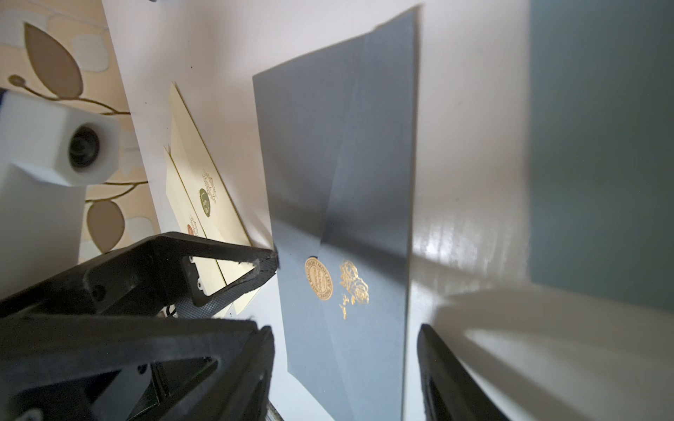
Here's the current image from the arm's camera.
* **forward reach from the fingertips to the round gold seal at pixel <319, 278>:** 0.05 meters
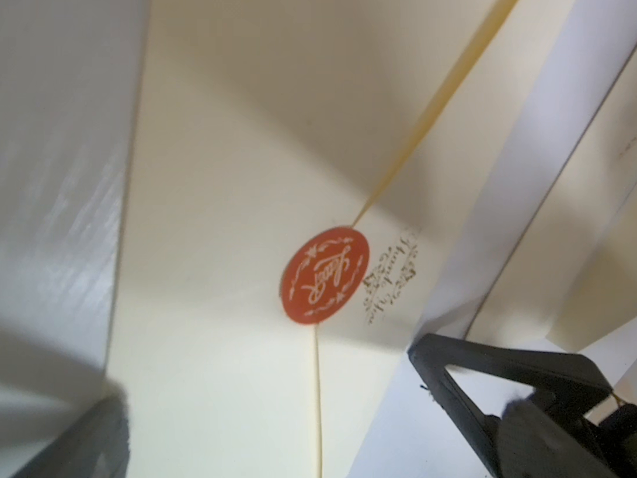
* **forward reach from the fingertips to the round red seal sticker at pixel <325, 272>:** 0.03 meters
